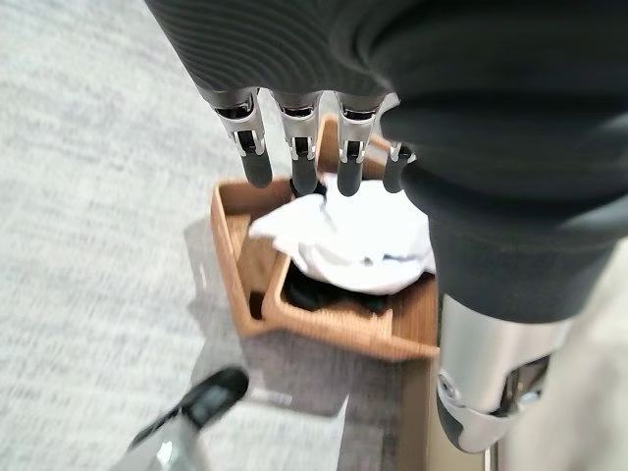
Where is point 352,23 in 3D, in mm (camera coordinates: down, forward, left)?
(-41, 54, -5)

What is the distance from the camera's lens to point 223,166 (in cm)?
71.0

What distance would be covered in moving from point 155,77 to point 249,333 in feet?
2.11

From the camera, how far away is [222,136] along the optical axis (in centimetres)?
73.5

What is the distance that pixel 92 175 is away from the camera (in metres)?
0.60

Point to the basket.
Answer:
(324, 329)

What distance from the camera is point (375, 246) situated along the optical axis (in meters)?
0.48

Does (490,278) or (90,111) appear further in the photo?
(90,111)

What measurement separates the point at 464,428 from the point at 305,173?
14.2cm

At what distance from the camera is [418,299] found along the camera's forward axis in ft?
1.80

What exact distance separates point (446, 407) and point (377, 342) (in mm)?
416

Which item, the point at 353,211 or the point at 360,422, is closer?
the point at 353,211

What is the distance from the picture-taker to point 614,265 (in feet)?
1.42

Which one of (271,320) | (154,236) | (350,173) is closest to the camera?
(350,173)

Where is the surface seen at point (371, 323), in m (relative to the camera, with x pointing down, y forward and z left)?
(0.126, 0.547, -0.089)

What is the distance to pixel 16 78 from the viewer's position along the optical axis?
0.60 metres

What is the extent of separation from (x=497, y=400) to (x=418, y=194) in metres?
0.05

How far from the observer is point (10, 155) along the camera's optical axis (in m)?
0.56
